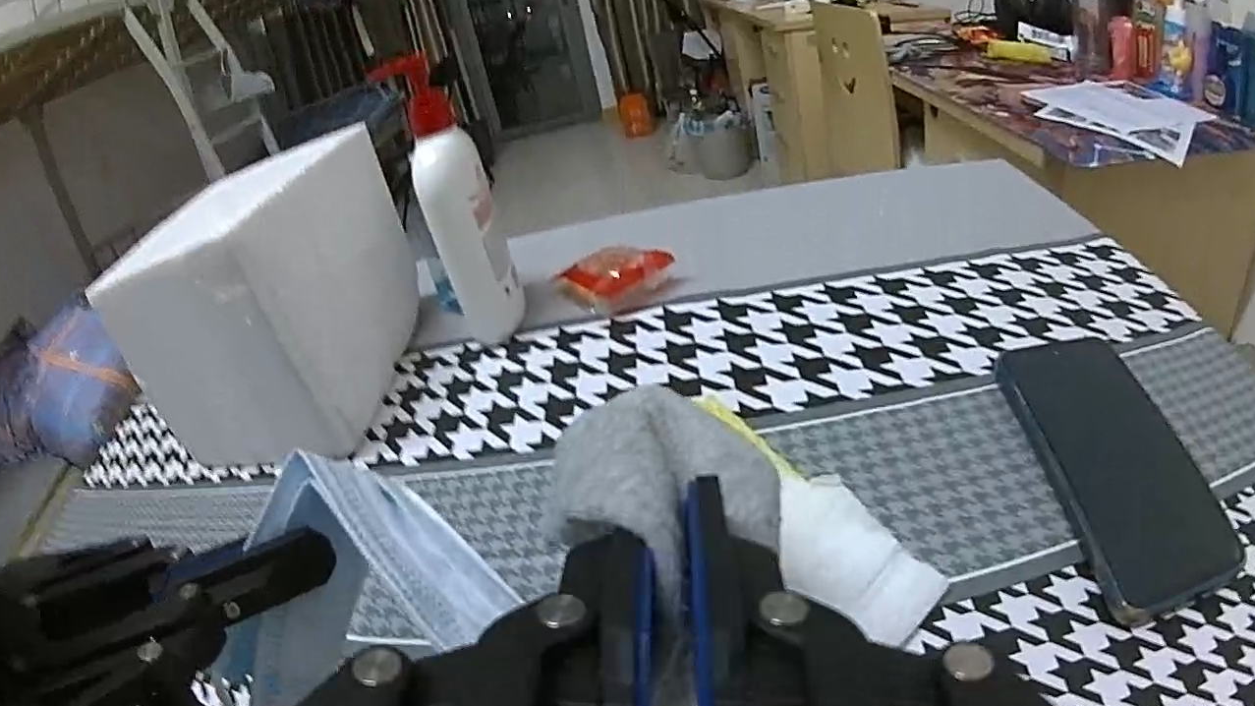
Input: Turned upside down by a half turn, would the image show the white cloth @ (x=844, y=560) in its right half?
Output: no
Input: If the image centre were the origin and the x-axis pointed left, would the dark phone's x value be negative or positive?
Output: negative
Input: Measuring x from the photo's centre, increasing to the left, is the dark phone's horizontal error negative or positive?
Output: negative
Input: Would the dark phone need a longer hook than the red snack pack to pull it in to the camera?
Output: no
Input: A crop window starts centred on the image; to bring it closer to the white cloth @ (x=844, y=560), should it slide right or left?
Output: right
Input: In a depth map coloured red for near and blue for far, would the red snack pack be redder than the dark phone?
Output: no
